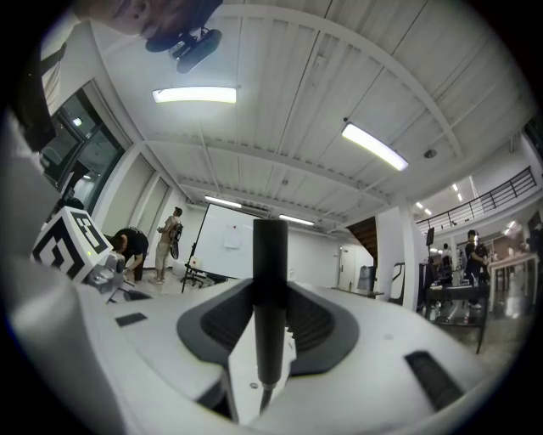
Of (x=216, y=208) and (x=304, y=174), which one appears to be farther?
(x=304, y=174)

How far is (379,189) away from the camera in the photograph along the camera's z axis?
7.937 feet

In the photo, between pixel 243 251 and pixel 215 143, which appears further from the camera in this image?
pixel 215 143

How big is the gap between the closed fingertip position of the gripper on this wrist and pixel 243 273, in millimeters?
1701

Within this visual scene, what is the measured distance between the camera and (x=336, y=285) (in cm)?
481.1

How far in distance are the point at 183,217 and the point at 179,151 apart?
2.894 meters

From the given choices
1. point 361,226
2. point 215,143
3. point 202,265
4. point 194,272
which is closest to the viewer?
point 202,265

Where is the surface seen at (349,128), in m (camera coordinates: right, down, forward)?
(0.917, -1.007, 1.168)

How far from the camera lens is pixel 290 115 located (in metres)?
1.488

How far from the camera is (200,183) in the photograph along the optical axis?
364.3 centimetres

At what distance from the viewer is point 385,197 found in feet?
8.097

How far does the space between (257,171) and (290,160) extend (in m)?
0.885

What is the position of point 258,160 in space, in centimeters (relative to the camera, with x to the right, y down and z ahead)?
(-22.7, -100.5, 220.0)

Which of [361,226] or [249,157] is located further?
[361,226]

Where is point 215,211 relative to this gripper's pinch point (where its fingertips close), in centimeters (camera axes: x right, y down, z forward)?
(-78.0, -11.5, 160.4)

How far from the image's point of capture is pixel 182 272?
3540mm

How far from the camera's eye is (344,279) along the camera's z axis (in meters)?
4.719

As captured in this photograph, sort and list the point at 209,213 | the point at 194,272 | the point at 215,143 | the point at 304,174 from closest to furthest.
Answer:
the point at 209,213 < the point at 215,143 < the point at 304,174 < the point at 194,272

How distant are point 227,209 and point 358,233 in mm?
4603

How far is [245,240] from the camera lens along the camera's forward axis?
5.708ft

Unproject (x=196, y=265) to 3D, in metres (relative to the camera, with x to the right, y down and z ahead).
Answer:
(-0.901, 0.605, 1.358)

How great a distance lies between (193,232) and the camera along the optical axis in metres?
4.530

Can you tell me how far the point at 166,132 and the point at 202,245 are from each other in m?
2.443

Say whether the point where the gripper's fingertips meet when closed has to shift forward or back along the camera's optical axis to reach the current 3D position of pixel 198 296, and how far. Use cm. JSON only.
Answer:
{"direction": "back", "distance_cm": 4.3}

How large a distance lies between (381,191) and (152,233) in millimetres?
6371

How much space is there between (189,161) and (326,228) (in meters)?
5.293

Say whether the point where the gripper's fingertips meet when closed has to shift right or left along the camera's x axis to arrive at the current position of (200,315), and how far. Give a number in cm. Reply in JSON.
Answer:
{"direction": "left", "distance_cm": 2.8}
